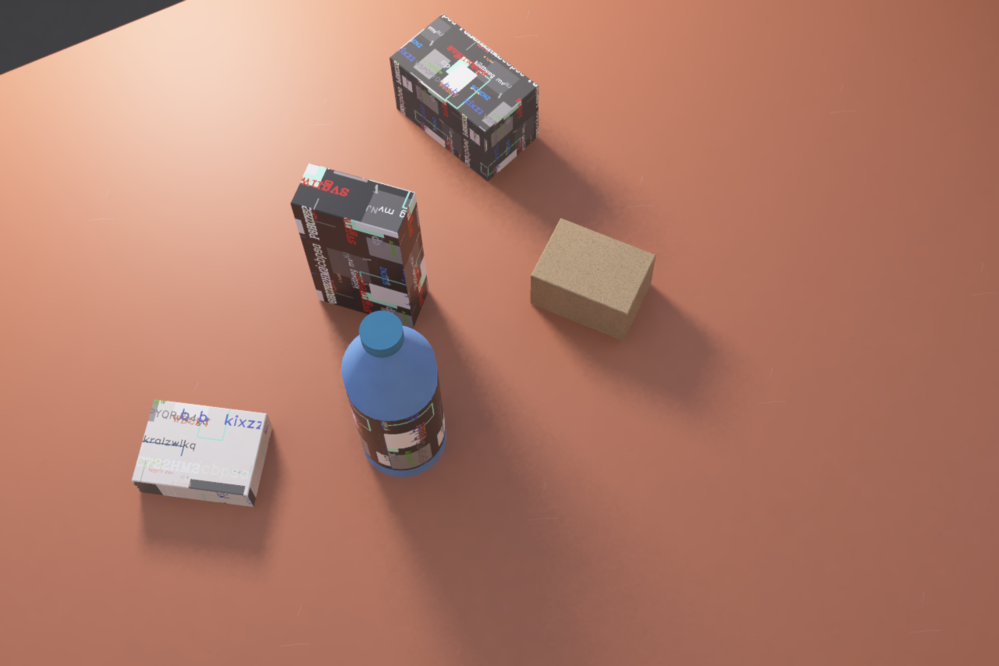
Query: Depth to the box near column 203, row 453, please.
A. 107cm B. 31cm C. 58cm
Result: A. 107cm
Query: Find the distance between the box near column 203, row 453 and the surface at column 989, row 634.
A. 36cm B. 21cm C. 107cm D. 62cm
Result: D. 62cm
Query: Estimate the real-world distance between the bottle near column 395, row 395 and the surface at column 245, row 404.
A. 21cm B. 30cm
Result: A. 21cm
